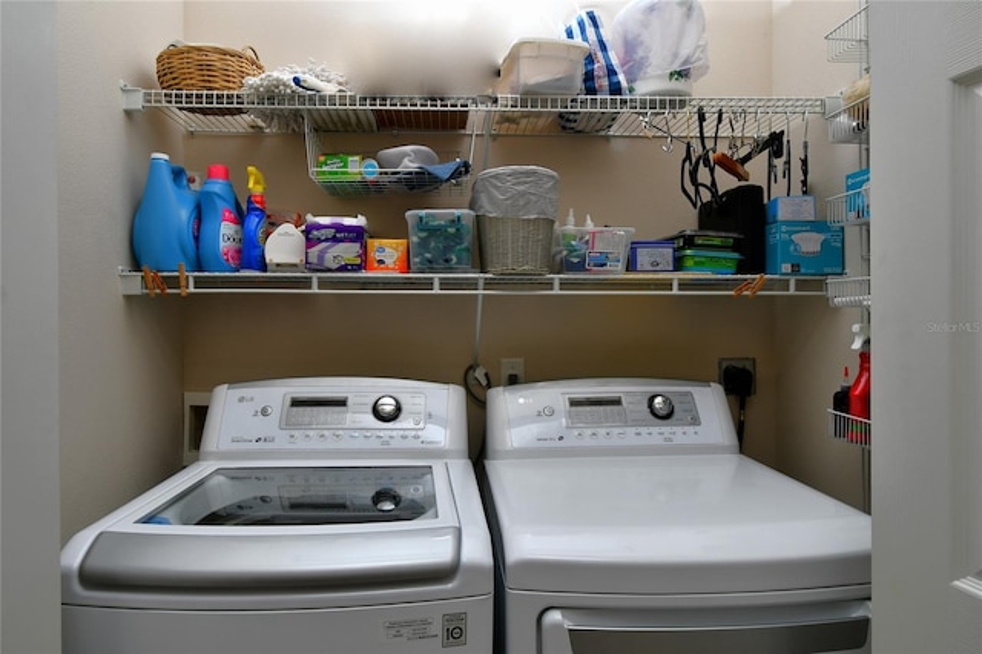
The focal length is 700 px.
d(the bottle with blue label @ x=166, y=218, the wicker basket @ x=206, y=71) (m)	0.4
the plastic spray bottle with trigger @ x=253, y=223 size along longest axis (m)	0.3
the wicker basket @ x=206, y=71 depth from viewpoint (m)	1.8
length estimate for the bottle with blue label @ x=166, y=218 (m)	0.3
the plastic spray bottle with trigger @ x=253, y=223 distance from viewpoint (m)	1.8
